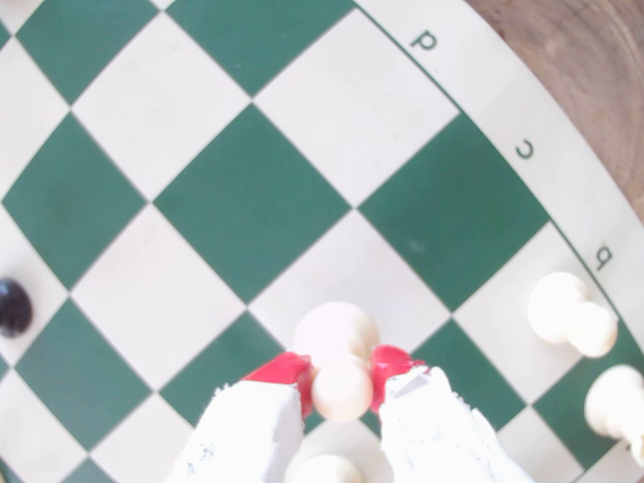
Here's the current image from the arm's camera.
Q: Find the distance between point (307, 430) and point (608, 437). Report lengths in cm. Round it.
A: around 9 centimetres
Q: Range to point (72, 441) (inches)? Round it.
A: around 6 inches
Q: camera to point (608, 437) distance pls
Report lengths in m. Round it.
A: around 0.14 metres
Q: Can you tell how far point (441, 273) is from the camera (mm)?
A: around 137 millimetres
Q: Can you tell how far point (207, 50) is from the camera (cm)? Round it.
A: around 13 centimetres
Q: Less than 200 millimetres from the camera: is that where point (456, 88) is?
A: yes
